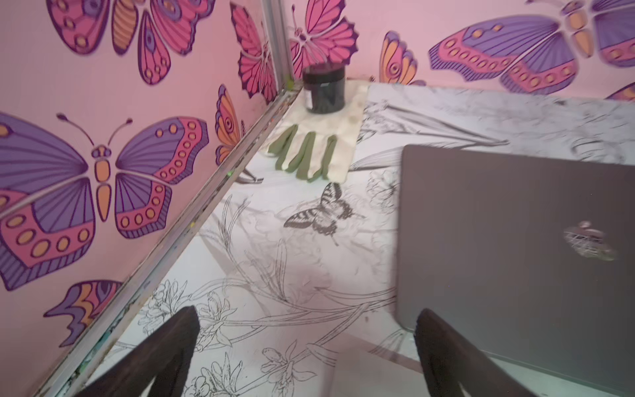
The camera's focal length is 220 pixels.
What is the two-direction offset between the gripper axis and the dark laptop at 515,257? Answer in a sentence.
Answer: Move the gripper 0.180 meters right and 0.045 meters down.
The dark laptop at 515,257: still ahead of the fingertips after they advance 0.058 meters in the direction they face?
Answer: yep
